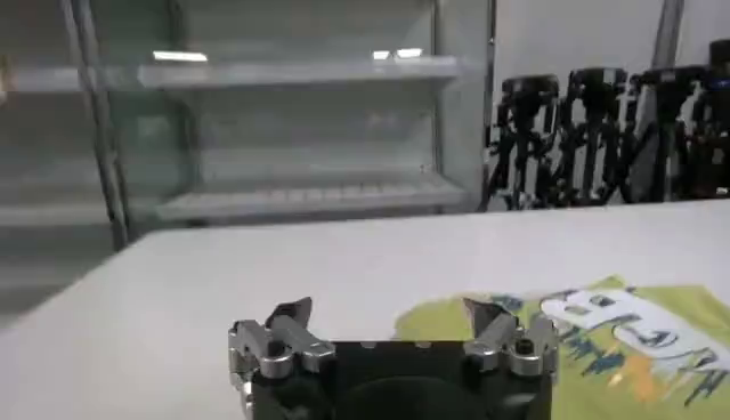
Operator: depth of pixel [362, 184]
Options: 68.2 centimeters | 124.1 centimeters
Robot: 124.1 centimeters
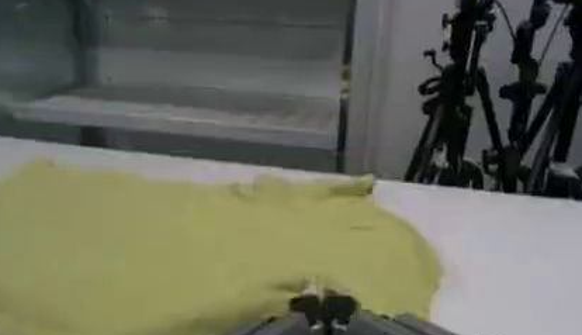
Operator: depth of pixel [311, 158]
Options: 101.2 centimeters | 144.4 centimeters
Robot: 144.4 centimeters
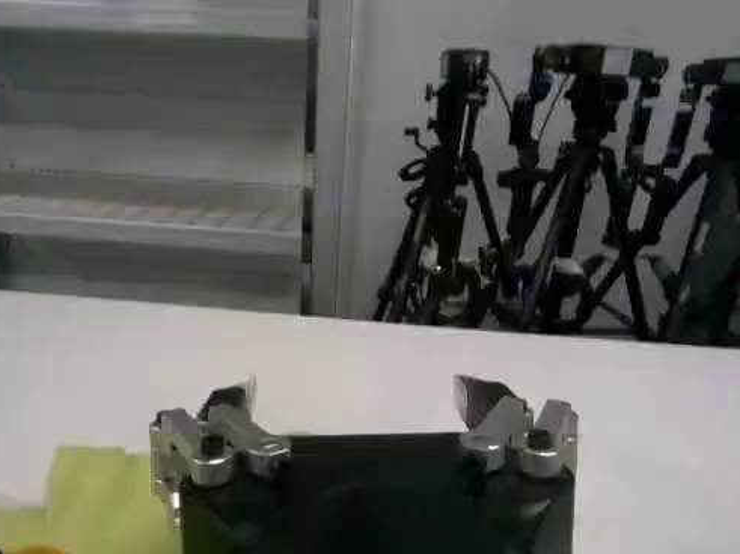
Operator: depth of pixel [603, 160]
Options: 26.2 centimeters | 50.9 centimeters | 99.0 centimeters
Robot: 99.0 centimeters
